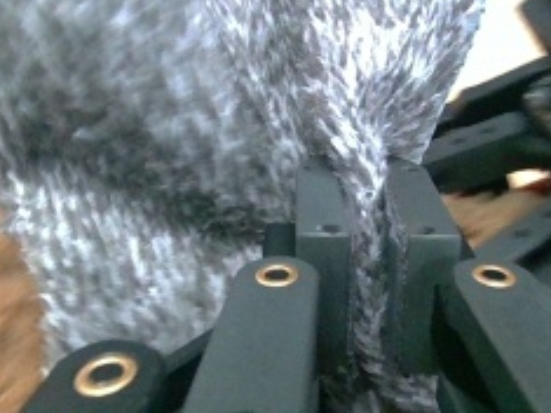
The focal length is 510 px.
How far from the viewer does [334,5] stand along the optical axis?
98 millimetres

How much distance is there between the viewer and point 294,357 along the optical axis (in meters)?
0.060

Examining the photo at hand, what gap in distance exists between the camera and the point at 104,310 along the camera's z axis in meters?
0.116

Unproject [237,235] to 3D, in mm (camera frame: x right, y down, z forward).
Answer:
(-9, 7, 129)

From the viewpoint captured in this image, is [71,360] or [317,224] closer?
[71,360]

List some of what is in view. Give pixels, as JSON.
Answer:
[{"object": "cloth", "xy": [214, 125]}]

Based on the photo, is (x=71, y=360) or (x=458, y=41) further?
(x=458, y=41)

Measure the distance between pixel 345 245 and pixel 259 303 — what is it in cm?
2.0

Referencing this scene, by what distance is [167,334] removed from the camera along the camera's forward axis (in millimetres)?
116

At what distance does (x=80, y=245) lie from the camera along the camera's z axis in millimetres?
120

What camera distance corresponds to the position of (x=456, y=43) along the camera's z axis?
103 mm

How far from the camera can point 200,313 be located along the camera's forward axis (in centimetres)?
11.9

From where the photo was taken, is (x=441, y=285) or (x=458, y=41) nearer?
(x=441, y=285)

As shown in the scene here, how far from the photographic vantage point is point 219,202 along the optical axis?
0.417ft

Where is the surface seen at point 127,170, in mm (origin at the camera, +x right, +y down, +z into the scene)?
(-35, -9, 128)

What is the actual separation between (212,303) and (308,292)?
0.052 meters

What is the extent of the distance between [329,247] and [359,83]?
0.036 meters
